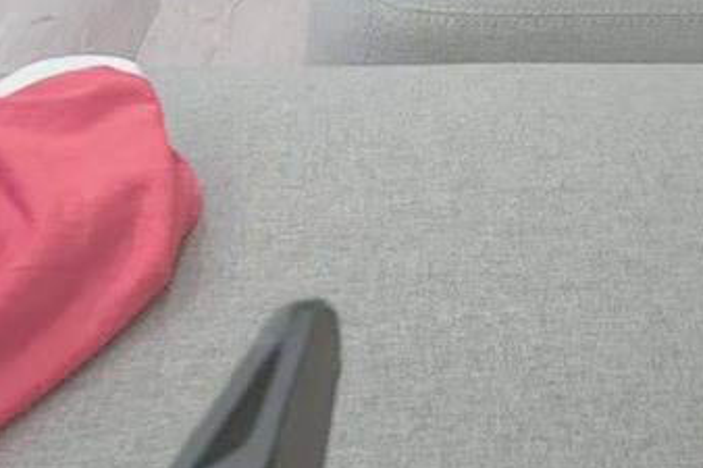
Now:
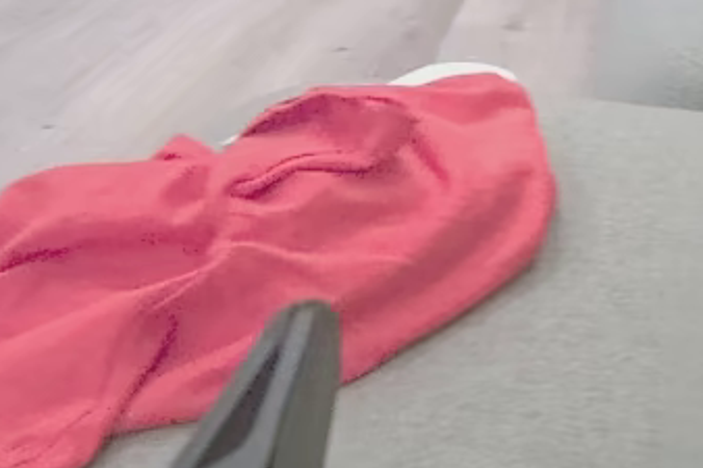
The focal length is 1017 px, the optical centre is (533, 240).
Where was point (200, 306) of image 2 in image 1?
out of view
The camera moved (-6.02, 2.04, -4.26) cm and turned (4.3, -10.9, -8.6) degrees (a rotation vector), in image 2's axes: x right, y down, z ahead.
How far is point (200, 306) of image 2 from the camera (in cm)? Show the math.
In image 1: out of view, so can't triangulate
Estimated depth ~ 32.7 cm
